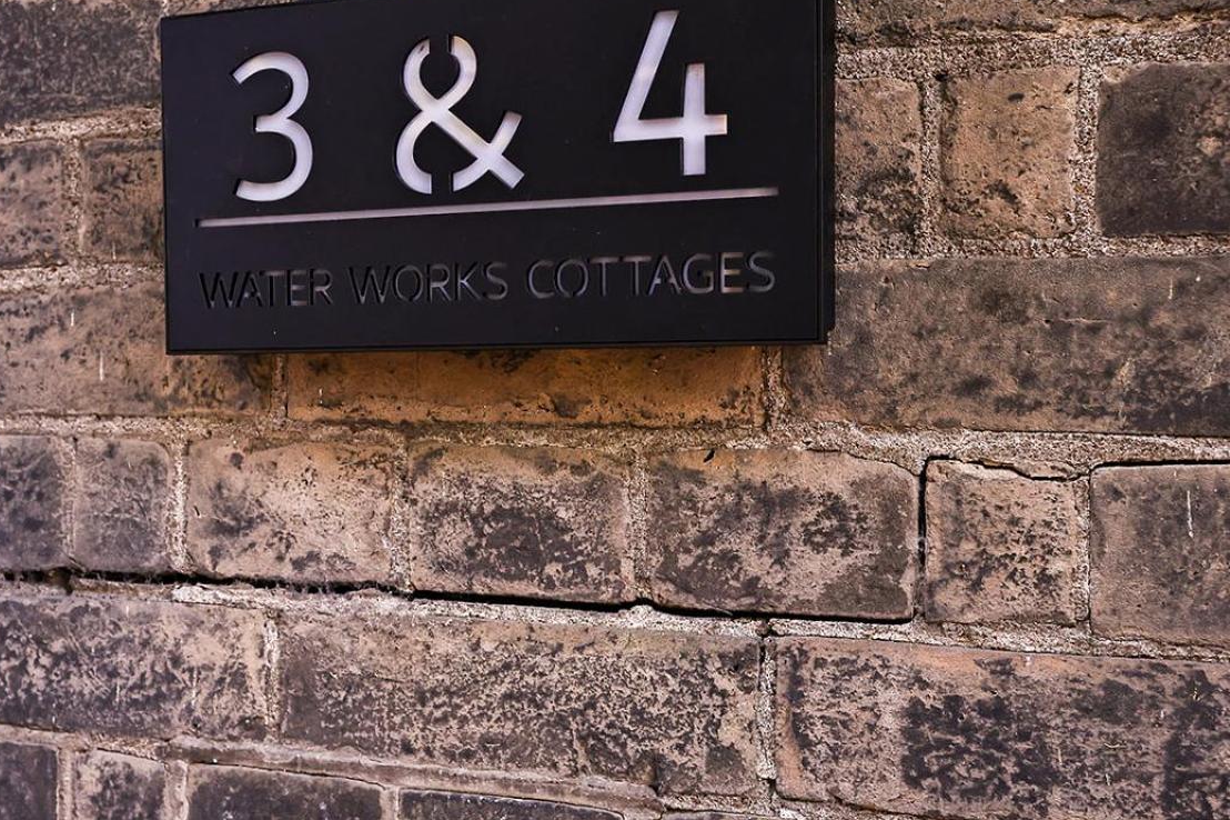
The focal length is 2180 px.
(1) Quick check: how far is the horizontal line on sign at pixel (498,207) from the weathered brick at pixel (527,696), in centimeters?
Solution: 22.4cm.
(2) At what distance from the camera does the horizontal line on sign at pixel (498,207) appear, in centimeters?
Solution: 94.9cm.
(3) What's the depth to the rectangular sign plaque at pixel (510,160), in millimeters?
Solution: 948mm.
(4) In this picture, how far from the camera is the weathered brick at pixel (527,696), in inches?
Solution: 39.2in.
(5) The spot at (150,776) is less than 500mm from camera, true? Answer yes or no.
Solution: No.
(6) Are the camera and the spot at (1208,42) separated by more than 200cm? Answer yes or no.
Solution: No.
